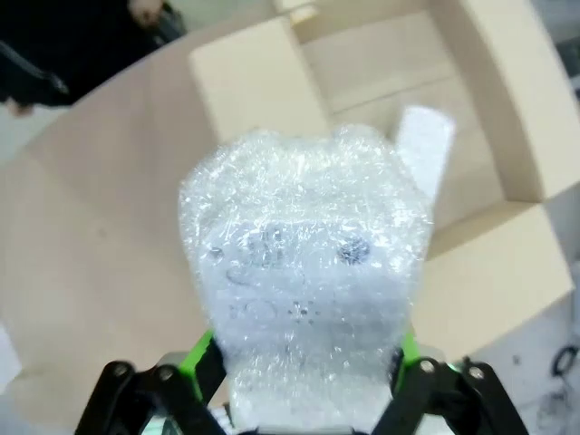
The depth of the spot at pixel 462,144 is 45 cm.
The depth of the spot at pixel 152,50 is 74 cm.
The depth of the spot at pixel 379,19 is 43 cm.
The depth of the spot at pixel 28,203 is 50 cm.
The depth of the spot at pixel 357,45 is 44 cm.
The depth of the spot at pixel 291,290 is 10 cm.
